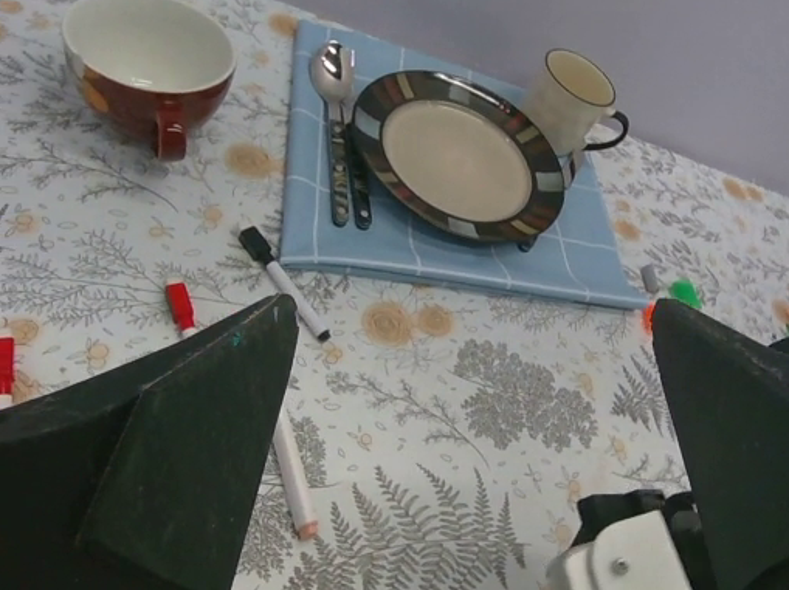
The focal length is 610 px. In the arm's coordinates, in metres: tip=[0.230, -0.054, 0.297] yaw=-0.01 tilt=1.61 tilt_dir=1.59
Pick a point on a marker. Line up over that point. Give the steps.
Marker: at (251, 240)
Going straight down, the gripper lands at: (250, 574)
Offset right in the picture ≈ -0.057 m
Offset up in the picture ≈ 0.214 m
Picture right, in the arm's axes = (cos(yaw), sin(yaw)) = (cos(-0.01), sin(-0.01)) = (1.000, -0.010)
Picture up, in the arm's axes = (-sin(yaw), cos(yaw)) = (0.010, 1.000)
Move = offset right × picture right + offset up × picture up = -0.057 × (1.000, -0.010) + 0.214 × (0.010, 1.000) = (-0.055, 0.215) m
Target = tip + move = (0.230, -0.054) + (-0.055, 0.215) = (0.175, 0.161) m
Length of the move = √((-0.055)² + 0.215²) = 0.222 m
Lined up before the move (within 0.02 m)? 0.222 ≥ 0.02, so no
